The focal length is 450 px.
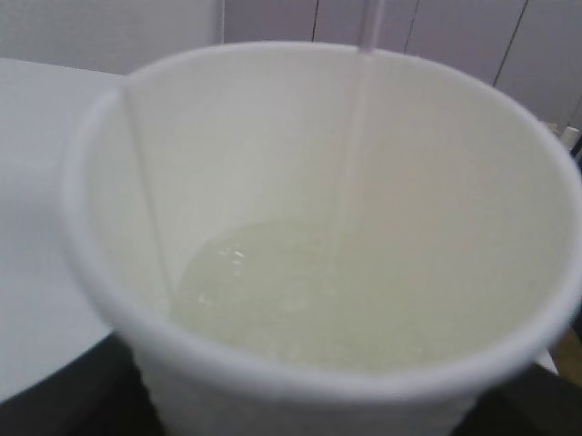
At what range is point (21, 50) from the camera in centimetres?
66.5

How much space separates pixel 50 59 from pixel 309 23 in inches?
38.09

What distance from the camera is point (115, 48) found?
73.3cm

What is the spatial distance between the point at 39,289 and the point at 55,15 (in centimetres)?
57.1

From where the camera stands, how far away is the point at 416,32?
1477mm

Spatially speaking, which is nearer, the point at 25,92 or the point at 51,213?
the point at 51,213

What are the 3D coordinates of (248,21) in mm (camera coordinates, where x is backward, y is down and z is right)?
(-1396, -565, -131)

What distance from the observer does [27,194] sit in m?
0.32

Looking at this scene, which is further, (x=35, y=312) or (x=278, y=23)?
(x=278, y=23)

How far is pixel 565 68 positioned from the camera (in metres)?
1.35

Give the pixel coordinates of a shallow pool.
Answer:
[274, 291]

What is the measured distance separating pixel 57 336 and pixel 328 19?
1.45 metres

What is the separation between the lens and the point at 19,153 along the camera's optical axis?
1.180ft

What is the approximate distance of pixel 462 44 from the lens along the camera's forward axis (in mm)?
1449

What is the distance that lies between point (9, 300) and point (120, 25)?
1.948 ft

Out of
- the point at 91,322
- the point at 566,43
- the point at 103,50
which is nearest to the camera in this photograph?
the point at 91,322

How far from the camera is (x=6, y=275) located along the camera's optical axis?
0.851ft

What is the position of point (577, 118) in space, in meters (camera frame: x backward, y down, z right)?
(-1.420, -0.267, 0.902)
